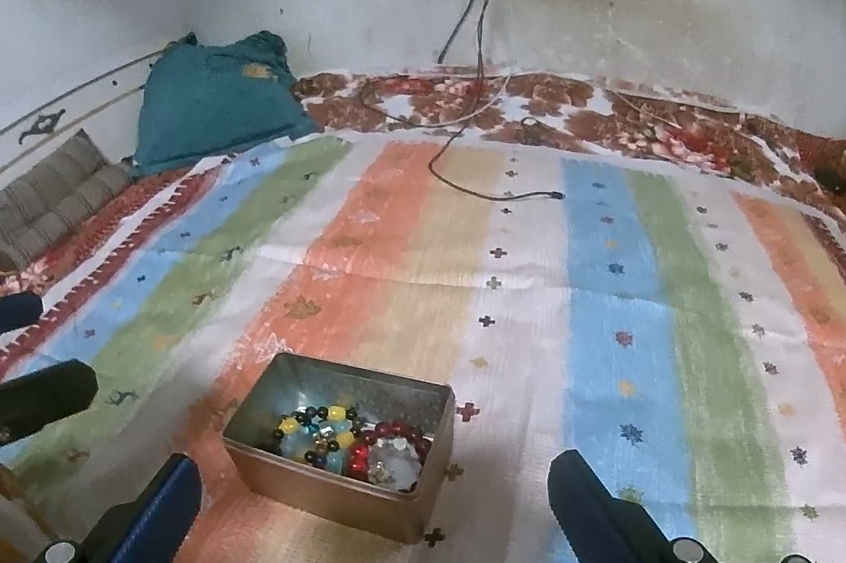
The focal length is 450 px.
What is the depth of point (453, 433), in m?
0.35
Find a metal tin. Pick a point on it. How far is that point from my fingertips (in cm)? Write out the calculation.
Where the fingertips would meet: pixel (385, 463), depth ≈ 12.9 cm
Metal tin: pixel (291, 383), depth ≈ 35.9 cm
Ahead = object depth − fingertip depth = 35.9 − 12.9 = 23.0 cm
Right of the fingertips ≈ -7.4 cm
Down from the fingertips ≈ -0.1 cm
Straight-line distance = √(ahead² + right² + down²) = √(23.0² + (-7.4)² + (-0.1)²) = 24.2 cm
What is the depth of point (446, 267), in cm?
51.2
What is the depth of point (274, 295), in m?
0.50
